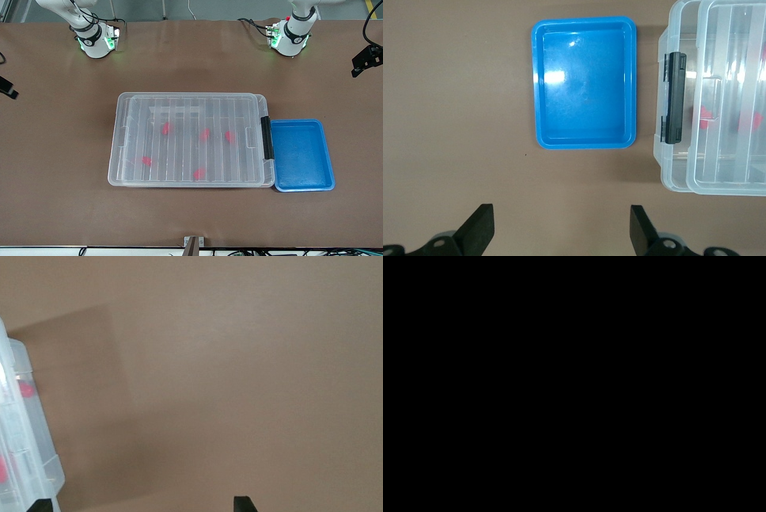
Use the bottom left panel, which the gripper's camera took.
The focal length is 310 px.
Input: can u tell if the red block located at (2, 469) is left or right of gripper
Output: left
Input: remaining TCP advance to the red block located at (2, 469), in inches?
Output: around 12.8 in
